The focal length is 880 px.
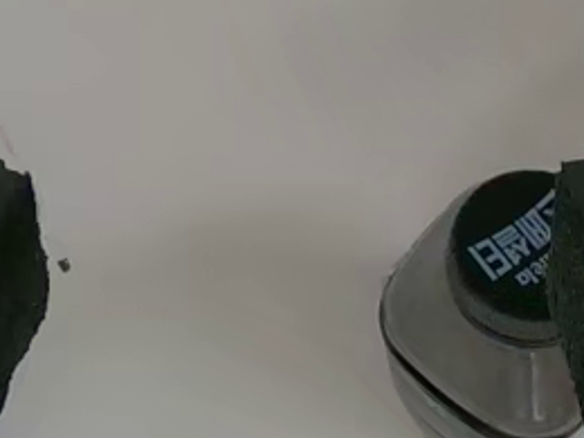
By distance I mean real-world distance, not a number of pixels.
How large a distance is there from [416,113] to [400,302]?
6.96 inches

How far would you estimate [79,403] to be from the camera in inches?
14.88

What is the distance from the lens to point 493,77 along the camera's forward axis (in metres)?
0.407

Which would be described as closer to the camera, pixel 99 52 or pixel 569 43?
pixel 569 43

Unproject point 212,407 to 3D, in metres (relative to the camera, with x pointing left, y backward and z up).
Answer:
(0.031, -0.370, -0.075)

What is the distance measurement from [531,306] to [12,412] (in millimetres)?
253

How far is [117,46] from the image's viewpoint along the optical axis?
44.0cm

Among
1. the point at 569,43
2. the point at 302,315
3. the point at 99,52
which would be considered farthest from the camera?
the point at 99,52

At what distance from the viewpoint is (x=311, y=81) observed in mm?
418

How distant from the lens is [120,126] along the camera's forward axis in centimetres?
42.3

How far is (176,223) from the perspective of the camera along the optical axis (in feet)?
1.314

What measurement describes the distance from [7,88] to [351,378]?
0.221 meters

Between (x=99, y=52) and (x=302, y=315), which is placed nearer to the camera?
(x=302, y=315)

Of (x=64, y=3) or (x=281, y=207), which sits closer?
(x=281, y=207)

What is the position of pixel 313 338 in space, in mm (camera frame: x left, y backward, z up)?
(-10, -374, -48)

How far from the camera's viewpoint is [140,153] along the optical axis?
1.364 ft

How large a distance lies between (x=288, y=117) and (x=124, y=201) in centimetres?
8.4

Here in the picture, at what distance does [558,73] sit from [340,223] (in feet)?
0.415

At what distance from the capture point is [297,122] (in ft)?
1.349

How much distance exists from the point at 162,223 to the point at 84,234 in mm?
36

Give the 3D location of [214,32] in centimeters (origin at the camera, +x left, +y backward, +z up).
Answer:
(3.9, -43.6, 9.4)

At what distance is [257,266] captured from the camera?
0.389m

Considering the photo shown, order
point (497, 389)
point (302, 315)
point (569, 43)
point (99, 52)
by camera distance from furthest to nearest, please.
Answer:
point (99, 52) → point (569, 43) → point (302, 315) → point (497, 389)
